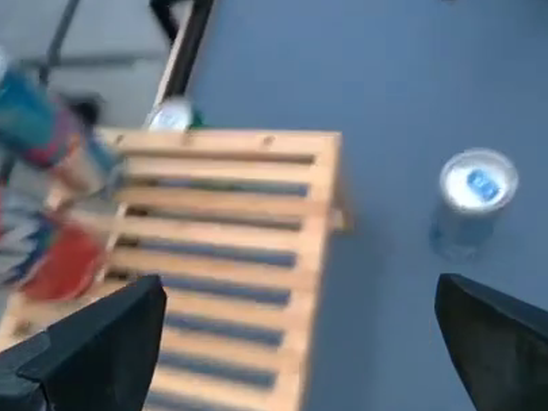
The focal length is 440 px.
1. How far is the point at (117,148) from me, looking through this camera?
A: 15.7 inches B: 31.9 inches C: 7.7 inches
A
2. From where the camera is, is the blue can seen at (19,108) the more distant one compared to the point at (545,34)?
A: Yes B: No
B
3. In this picture, how far from the camera is the point at (406,4)?
A: 16.6 inches B: 23.7 inches
B
